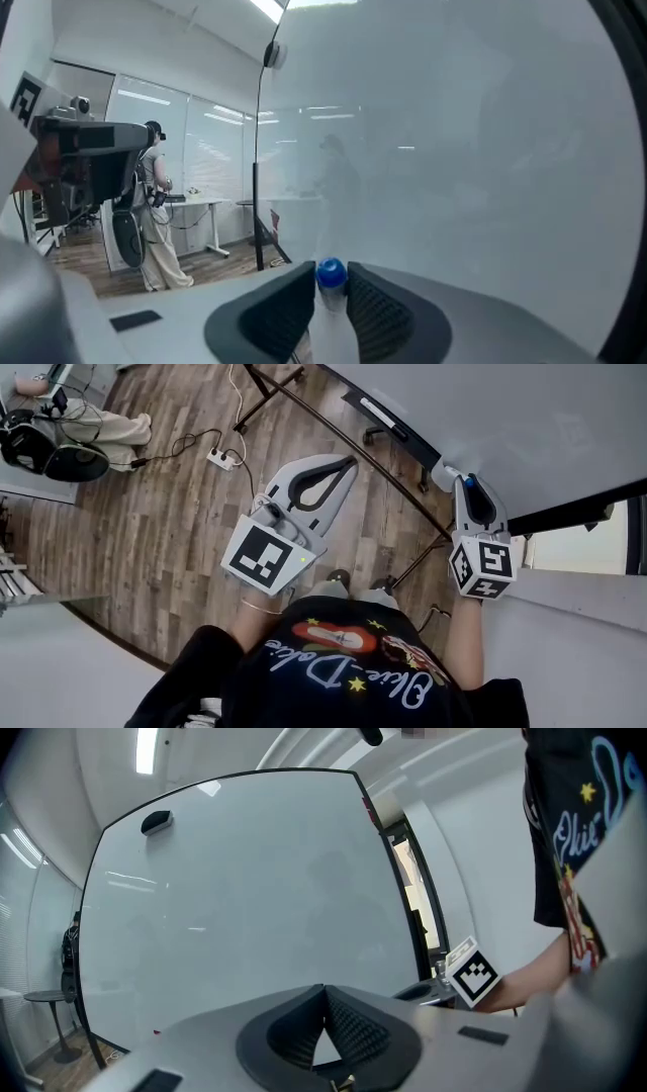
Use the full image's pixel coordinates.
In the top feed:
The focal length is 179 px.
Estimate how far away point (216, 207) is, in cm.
256.1
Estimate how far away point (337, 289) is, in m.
0.076
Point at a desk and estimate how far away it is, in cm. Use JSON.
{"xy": [215, 203], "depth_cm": 225.9}
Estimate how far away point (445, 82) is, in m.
0.101
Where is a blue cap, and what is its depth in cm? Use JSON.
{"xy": [331, 275], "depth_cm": 7.8}
